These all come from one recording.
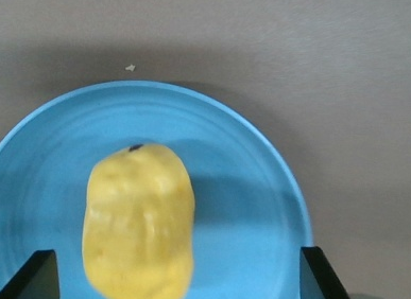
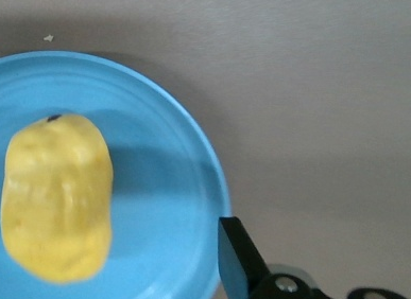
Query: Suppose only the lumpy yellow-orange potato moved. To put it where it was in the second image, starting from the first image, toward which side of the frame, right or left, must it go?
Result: left
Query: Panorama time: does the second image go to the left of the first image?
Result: no
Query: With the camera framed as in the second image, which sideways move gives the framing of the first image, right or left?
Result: left
